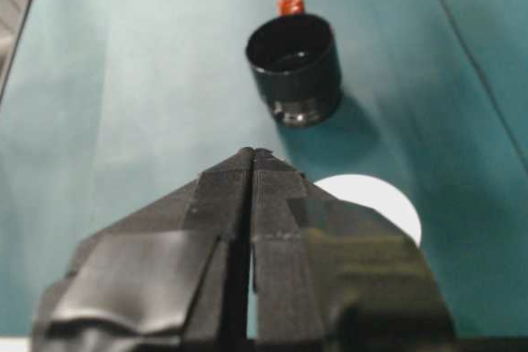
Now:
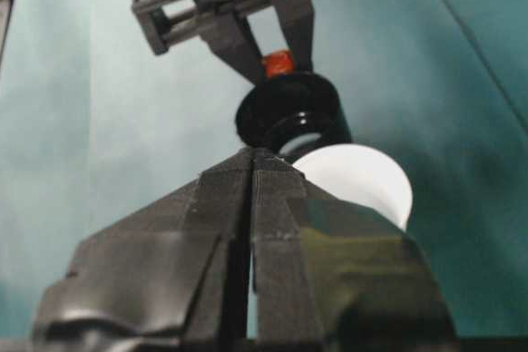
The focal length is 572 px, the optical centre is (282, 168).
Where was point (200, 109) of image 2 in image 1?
[211, 122]
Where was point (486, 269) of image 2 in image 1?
[486, 313]
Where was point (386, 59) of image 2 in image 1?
[402, 93]
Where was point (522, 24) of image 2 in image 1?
out of view
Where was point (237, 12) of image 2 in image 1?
moved
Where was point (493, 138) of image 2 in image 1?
[502, 183]
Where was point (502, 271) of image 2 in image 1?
[501, 316]
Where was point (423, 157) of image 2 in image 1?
[431, 194]
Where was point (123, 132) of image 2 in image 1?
[132, 137]
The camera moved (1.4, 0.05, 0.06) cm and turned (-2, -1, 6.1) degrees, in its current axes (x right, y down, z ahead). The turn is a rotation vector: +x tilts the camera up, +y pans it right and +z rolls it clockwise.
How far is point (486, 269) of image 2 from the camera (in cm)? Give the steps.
In image 1: (486, 313)
Lens distortion: small
Without the rotation = (486, 313) rotated by (2, 1, -6.1) degrees = (509, 270)
Parallax in x = 509 - 486 = 23 px
Pixels from centre = 509 - 282 = 227 px
Depth = (focal length · move right - pixels from centre · move ahead) / parallax = (572 · 1.4 - 227 · 0.06) / 23 = (800.8 - 13.62) / 23 = 787.18 / 23 = 34.2 cm
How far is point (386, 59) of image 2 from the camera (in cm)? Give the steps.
In image 1: (402, 93)
Lens distortion: small
Without the rotation = (402, 93) rotated by (2, 1, -6.1) degrees = (403, 59)
Parallax in x = 403 - 386 = 17 px
Pixels from centre = 403 - 282 = 121 px
Depth = (focal length · move right - pixels from centre · move ahead) / parallax = (572 · 1.4 - 121 · 0.06) / 17 = (800.8 - 7.26) / 17 = 793.54 / 17 = 46.7 cm
